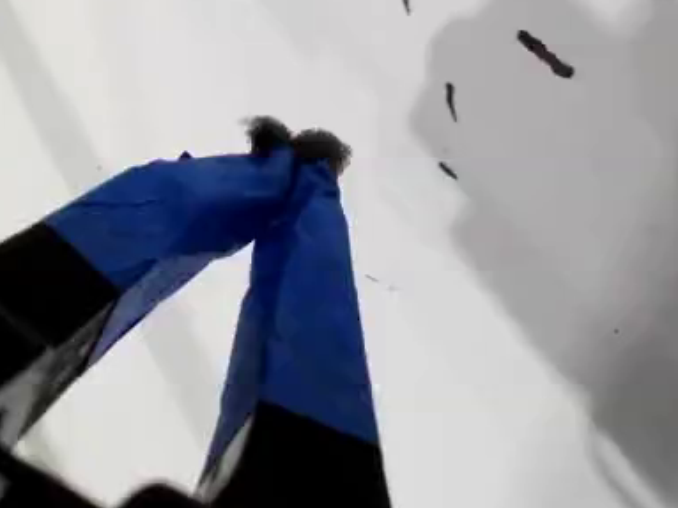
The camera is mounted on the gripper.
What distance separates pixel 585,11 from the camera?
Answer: 6.9 inches
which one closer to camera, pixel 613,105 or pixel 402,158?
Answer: pixel 613,105
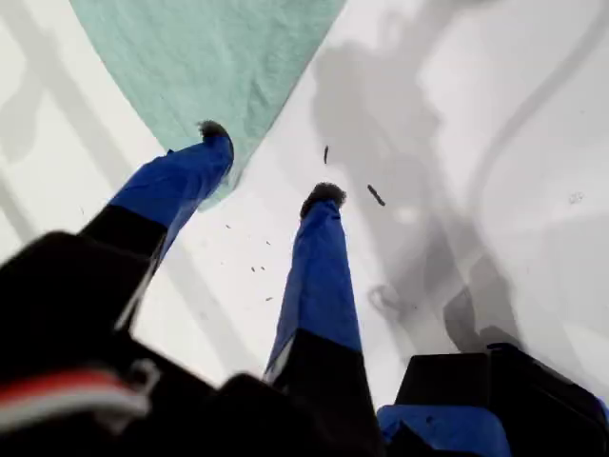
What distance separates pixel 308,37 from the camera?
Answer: 10.8 inches
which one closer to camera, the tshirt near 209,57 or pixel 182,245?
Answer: the tshirt near 209,57
